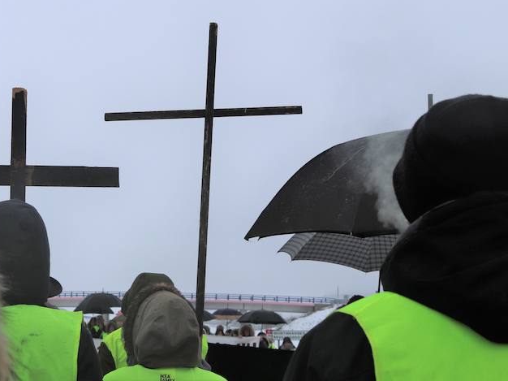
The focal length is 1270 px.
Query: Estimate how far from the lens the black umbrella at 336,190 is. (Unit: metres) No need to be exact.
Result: around 4.9m
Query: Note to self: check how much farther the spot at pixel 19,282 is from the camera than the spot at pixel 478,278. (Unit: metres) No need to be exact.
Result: around 0.9m
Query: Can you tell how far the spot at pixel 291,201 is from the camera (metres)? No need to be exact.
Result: around 5.0m
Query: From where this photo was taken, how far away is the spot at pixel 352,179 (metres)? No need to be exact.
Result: around 4.9m
